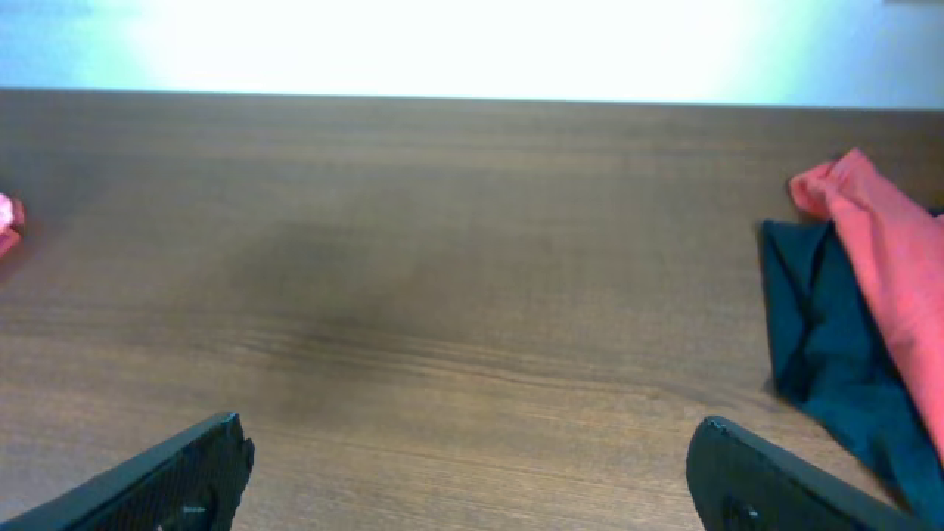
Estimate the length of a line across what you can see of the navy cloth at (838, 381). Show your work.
Physical size ≈ 24.3 cm
Opposite edges: (766, 221), (885, 483)
Apparent size = √((885 - 766)² + (483 - 221)²) = 288 px
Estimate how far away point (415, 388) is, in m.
0.415
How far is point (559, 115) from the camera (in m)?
0.640
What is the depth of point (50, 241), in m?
0.558
